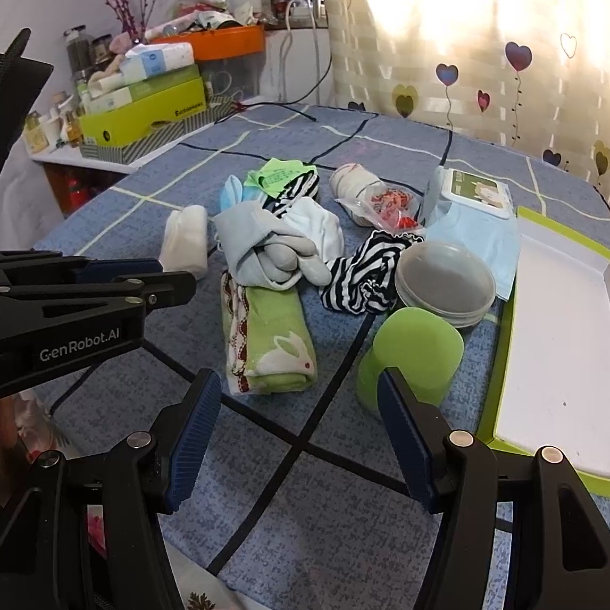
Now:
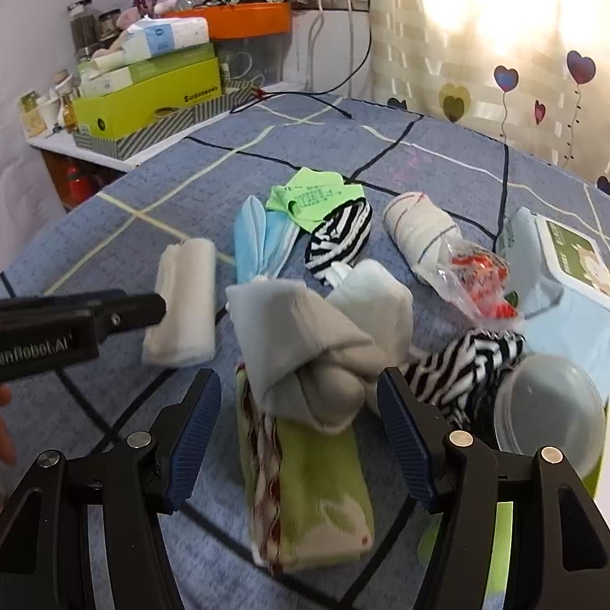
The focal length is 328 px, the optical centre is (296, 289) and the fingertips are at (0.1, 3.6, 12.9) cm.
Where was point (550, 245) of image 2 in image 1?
[449, 182]
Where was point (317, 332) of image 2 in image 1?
[267, 224]
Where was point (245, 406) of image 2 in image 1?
[226, 288]
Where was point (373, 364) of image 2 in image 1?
[305, 247]
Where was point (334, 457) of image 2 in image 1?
[284, 312]
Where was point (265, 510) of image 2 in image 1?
[236, 340]
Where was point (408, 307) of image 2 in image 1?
[335, 224]
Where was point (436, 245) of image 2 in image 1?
[362, 193]
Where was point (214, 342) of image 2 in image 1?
[206, 265]
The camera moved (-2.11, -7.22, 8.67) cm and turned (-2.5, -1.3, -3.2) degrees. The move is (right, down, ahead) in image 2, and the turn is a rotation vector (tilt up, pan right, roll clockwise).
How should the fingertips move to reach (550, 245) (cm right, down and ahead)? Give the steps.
In image 1: (449, 182)
Lens distortion: too large to triangulate
Depth by eye ≈ 17.2 cm
Right of the camera ≈ 17.2 cm
Down from the camera ≈ -3.0 cm
Offset = (right, down, depth) − fingertips = (17.2, -3.0, 17.2) − (0.1, 3.6, 12.9) = (17.1, -6.6, 4.3) cm
Between the fingers? no
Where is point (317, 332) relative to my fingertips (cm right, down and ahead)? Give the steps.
In image 1: (267, 224)
Lens distortion: small
Without the rotation = (267, 224) rotated by (2.5, 1.3, 3.2) degrees = (278, 208)
Shift in y = 208 − 332 = -124 px
Pixels from centre = 208 − 289 = -81 px
Depth = (focal length × move down − pixels from centre × move ahead) / shift = (328 × (-7.22) − (-81) × 8.67) / (-124) = (-2368.16 − (-702.27)) / (-124) = -1665.89 / (-124) = 13.4 cm
Right of the camera = (x − centre x) × depth / focal length = (317 − 296) × 13.4 / 328 = 0.9 cm
Down from the camera = (y − centre y) × depth / focal length = (332 − 289) × 13.4 / 328 = 1.8 cm
Offset = (right, down, depth) − fingertips = (0.9, 1.8, 13.4) − (0.1, 3.6, 12.9) = (0.8, -1.8, 0.5) cm
Between the fingers? maybe
